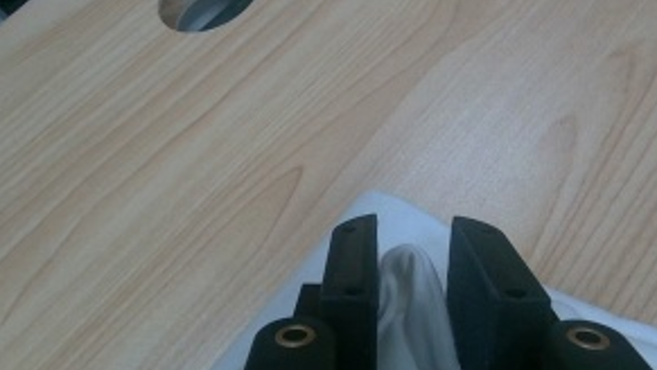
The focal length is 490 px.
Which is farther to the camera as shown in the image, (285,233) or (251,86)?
(251,86)

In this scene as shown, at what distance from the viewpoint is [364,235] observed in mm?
96

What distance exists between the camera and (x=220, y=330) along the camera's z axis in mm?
152

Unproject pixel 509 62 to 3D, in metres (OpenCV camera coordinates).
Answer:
(0.065, -0.044, 0.173)

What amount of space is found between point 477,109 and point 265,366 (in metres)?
0.131

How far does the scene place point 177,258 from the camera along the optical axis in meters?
0.169

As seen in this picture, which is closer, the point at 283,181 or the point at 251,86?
the point at 283,181

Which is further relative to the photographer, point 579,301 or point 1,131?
point 1,131

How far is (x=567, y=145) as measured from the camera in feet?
0.500

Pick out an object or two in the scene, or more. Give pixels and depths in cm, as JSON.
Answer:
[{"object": "cloth", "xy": [412, 319], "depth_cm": 11.5}]

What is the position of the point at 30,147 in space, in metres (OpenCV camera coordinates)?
(-0.122, -0.015, 0.212)

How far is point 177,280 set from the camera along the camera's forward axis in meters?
0.164

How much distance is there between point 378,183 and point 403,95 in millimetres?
37

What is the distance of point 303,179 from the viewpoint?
171mm

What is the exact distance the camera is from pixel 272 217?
167 mm

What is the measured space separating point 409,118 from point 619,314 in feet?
0.297

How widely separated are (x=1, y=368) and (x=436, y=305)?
14.6 cm

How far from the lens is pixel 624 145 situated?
5.80 inches
